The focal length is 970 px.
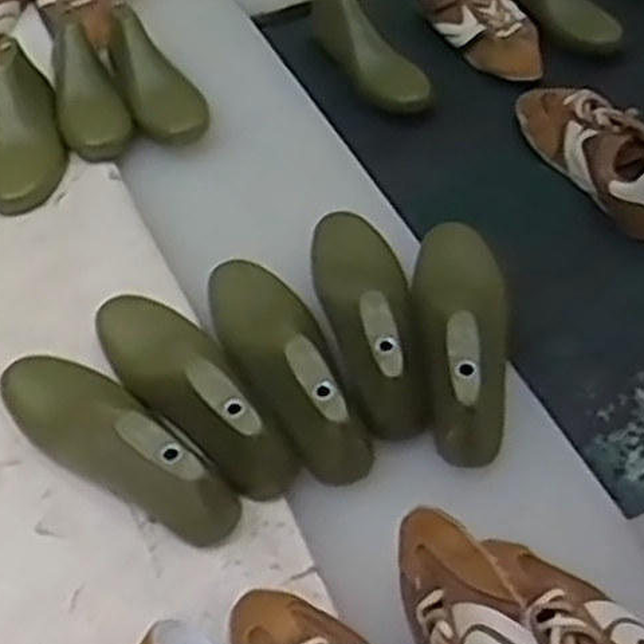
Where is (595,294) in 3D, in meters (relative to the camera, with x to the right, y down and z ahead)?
(0.269, -0.027, 0.950)

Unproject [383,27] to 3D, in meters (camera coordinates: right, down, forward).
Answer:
(0.080, -0.386, 1.256)

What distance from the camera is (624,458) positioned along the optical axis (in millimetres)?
817

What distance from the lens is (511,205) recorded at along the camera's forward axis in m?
1.034

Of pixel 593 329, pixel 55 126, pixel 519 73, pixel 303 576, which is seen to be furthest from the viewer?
pixel 519 73

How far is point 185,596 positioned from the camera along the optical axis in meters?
0.722

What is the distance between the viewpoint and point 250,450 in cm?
75.7

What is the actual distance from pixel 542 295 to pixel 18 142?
0.577 m

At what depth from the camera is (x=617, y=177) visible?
3.299ft

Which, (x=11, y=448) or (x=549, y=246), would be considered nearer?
(x=11, y=448)

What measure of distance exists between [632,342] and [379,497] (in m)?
0.312

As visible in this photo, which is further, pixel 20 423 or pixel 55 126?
pixel 55 126

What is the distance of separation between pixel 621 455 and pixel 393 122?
50.9cm

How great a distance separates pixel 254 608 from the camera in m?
0.677

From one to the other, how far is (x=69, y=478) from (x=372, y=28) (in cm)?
68.8

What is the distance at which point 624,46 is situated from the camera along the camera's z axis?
1.228 metres

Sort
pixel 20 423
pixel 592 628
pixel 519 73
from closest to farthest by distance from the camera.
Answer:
pixel 592 628 < pixel 20 423 < pixel 519 73

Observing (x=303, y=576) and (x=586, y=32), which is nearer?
(x=303, y=576)

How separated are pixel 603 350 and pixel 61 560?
507 mm

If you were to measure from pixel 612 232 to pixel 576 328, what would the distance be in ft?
0.493

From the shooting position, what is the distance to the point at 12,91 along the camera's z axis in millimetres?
1053

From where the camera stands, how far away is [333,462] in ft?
2.464

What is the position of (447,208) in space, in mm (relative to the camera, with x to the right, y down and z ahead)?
(136, -123, 1047)
